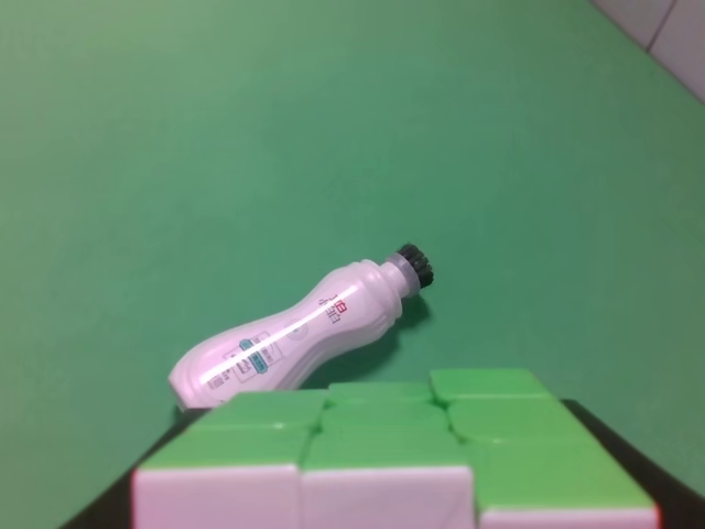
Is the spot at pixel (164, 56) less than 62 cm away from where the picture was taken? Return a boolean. true
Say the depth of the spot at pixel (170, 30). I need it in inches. 18.5 in
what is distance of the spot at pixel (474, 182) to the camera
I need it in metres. 0.431 m
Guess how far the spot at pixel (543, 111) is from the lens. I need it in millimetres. 474 mm
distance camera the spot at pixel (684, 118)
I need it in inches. 19.2 in
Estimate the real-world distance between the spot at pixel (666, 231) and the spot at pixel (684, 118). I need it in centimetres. 11.1 cm
